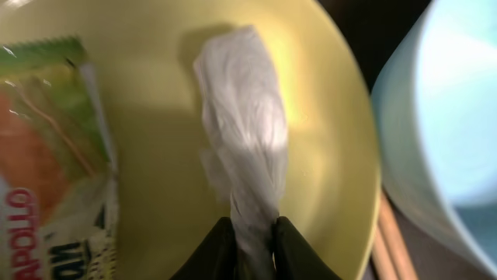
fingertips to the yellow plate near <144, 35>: 46 mm left, 65 mm up, 48 mm forward
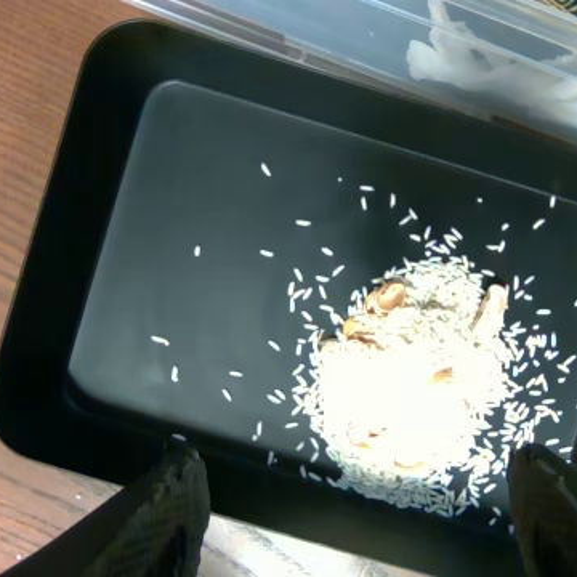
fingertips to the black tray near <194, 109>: 75 mm left, 40 mm up, 189 mm forward
